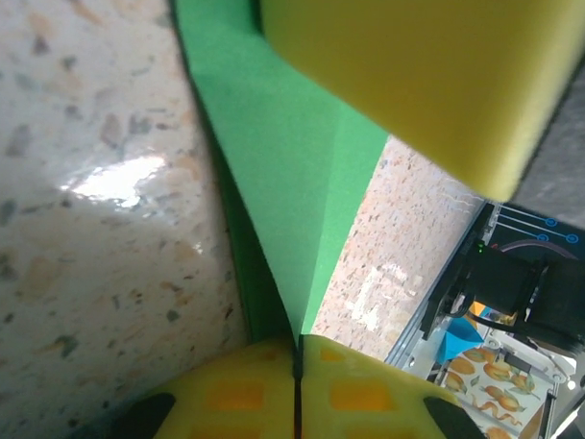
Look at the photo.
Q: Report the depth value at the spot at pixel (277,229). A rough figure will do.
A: roughly 7cm
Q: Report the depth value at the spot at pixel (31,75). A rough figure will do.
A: roughly 3cm
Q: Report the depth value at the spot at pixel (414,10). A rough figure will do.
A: roughly 4cm
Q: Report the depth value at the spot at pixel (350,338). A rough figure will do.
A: roughly 16cm
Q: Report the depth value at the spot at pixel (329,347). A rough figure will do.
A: roughly 8cm
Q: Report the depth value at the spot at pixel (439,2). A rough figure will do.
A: roughly 4cm
